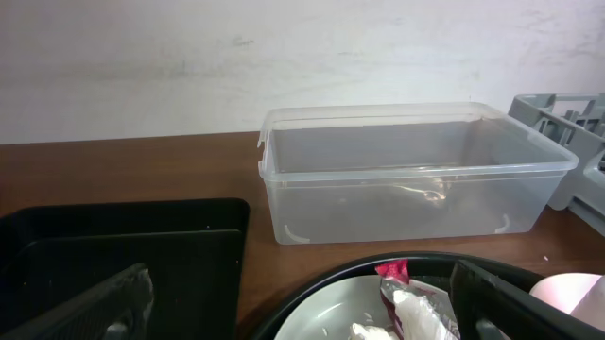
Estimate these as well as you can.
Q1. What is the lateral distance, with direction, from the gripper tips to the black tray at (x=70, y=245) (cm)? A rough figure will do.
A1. 26 to the left

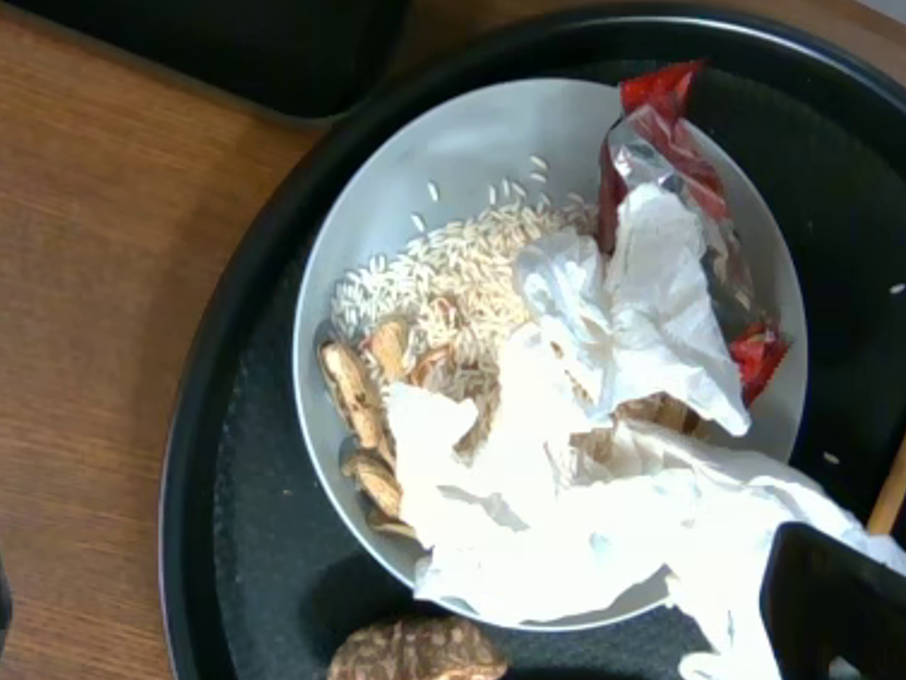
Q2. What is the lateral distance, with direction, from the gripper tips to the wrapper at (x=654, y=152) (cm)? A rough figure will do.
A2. 9 to the right

